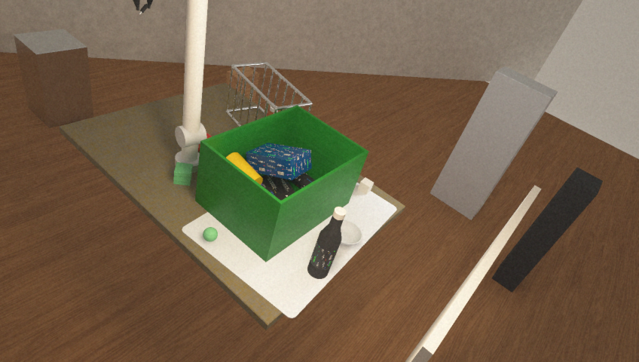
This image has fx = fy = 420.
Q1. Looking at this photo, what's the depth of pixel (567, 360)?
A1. 2.26 m.

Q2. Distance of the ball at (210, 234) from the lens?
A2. 1.14 m.

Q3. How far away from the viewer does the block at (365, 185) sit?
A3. 1.48 m.

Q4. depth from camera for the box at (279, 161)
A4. 1.18 m.

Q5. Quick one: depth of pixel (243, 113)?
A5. 1.71 m.

